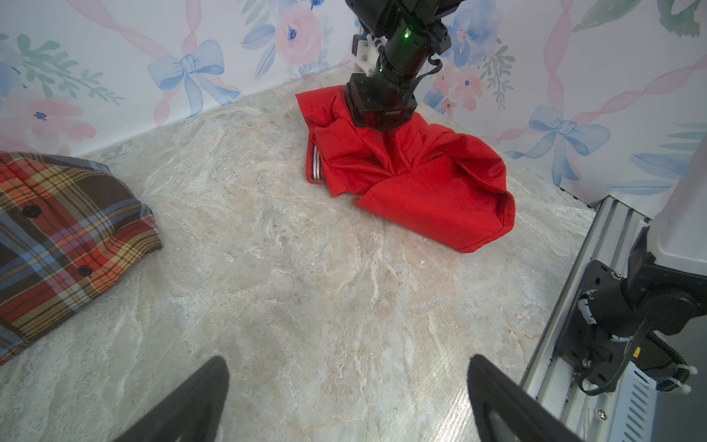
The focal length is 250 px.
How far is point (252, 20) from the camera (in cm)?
52.4
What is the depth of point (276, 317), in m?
0.324
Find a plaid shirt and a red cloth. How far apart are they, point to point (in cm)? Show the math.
Plaid shirt: at (77, 227), depth ~ 28.3 cm
Red cloth: at (425, 175), depth ~ 43.1 cm
Offset in the image plane ~ 45.2 cm
Depth offset = 43.1 - 28.3 = 14.8 cm
Distance = sqrt(offset in the image plane**2 + depth offset**2) = sqrt(45.2**2 + 14.8**2) = 47.6 cm
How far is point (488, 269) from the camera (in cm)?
40.1
